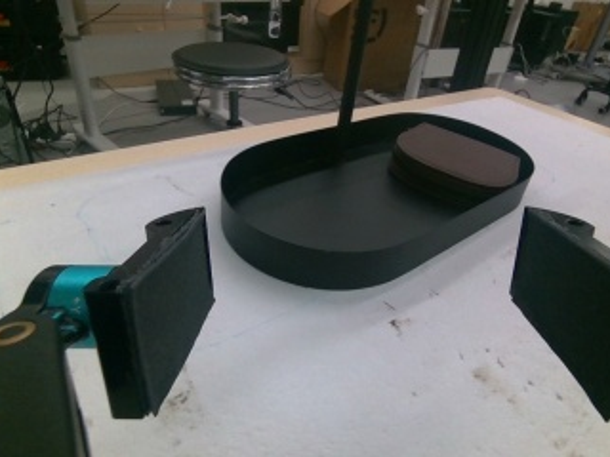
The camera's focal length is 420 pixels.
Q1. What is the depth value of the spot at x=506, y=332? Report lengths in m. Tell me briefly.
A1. The spot at x=506, y=332 appears at a camera distance of 0.233 m.

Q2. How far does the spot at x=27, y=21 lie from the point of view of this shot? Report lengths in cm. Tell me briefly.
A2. The distance between the lens and the spot at x=27, y=21 is 202.4 cm.

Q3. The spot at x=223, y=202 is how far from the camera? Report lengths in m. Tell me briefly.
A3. From the lens, the spot at x=223, y=202 is about 0.267 m away.

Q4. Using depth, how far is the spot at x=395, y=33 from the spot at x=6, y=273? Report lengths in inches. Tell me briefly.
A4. The distance from the spot at x=395, y=33 to the spot at x=6, y=273 is 103.4 in.

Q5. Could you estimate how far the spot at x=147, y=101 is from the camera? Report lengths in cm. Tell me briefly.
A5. The depth of the spot at x=147, y=101 is 214.8 cm.

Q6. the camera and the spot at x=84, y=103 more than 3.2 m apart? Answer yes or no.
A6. No

